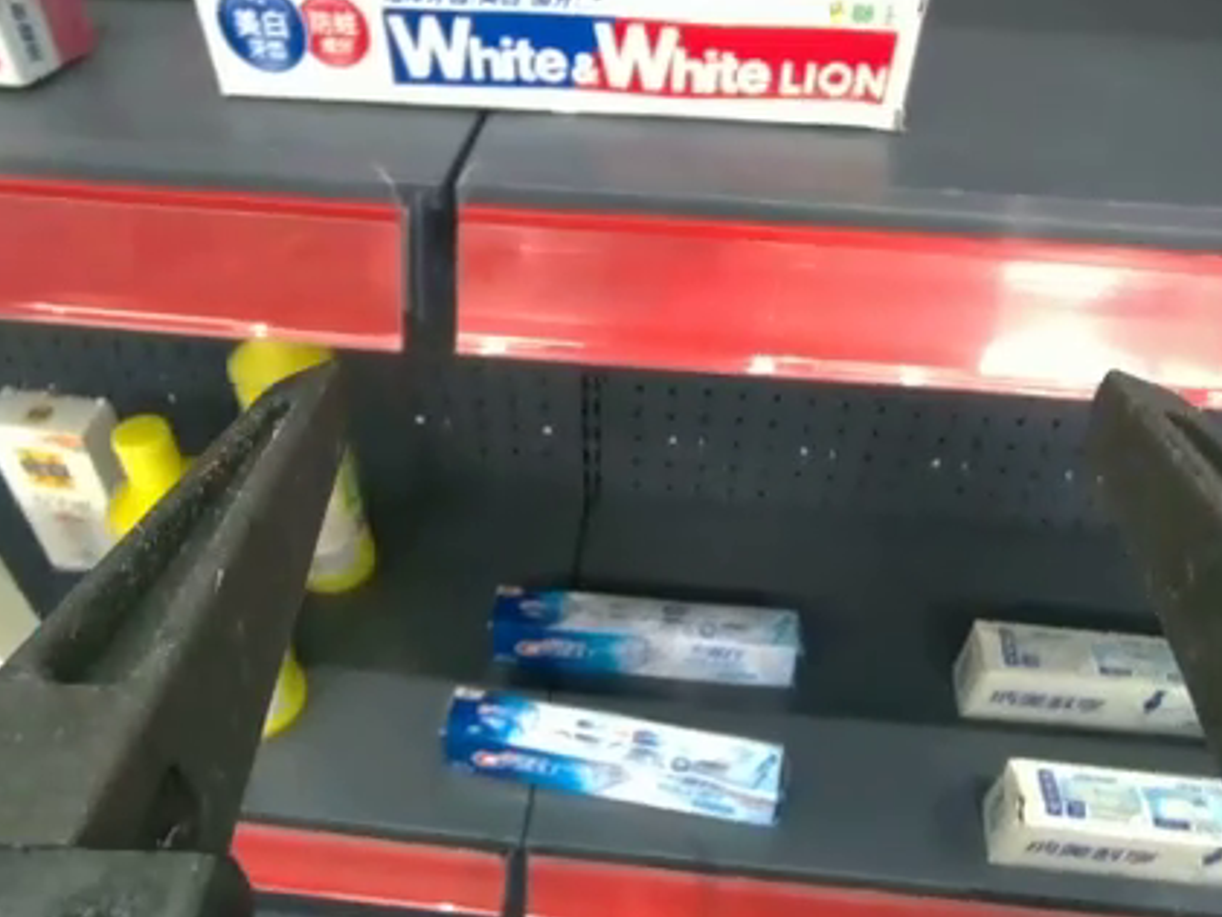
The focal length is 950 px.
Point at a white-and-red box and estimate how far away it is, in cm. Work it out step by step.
Pixel: (491, 21)
Edge pixels: (199, 5), (918, 40)
Size in pixels = √((918 - 199)² + (40 - 5)²) = 720 px
True size ≈ 21.3 cm
Depth = focal length · true size / size in pixels = 950 · 21.3 / 720 = 28.1 cm
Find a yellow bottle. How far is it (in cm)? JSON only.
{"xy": [143, 442], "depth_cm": 45.5}
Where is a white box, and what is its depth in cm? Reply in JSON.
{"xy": [1040, 674], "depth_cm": 57.9}
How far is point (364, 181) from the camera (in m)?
0.259
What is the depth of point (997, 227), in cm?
25.0
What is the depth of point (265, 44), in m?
0.288
